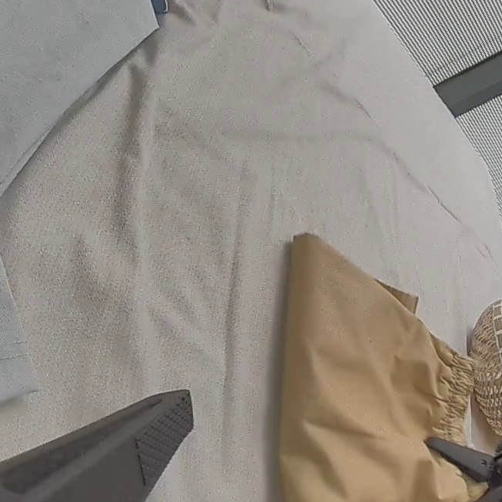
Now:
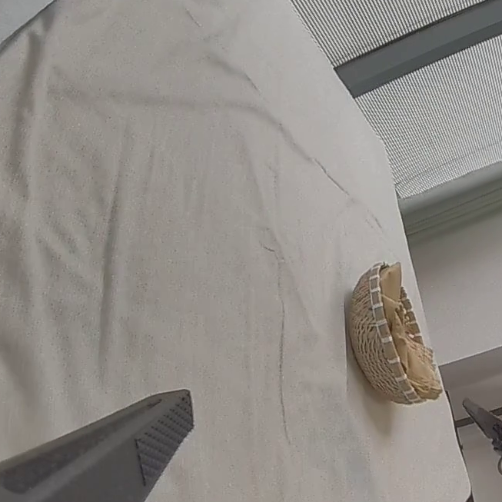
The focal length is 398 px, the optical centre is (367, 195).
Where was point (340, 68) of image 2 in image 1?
[437, 88]
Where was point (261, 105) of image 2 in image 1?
[375, 133]
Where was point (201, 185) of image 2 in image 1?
[323, 228]
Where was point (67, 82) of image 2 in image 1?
[176, 121]
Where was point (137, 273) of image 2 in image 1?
[263, 338]
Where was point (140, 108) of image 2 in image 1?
[256, 145]
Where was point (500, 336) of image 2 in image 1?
out of view
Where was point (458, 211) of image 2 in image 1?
out of view
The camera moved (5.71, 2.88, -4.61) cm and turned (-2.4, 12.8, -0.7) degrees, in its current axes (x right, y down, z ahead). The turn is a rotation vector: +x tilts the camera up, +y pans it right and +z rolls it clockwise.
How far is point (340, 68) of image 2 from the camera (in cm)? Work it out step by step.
Same point in image 1: (437, 88)
Lens distortion: small
With the camera's turn undone = (437, 88) rotated by (2.4, -12.8, 0.7) degrees = (349, 72)
Disparity in x = 349 - 340 = 9 px, too small to triangulate
Depth ~ 163.3 cm
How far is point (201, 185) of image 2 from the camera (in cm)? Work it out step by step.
Same point in image 1: (323, 228)
Lens distortion: too large to triangulate
Depth ~ 45.4 cm
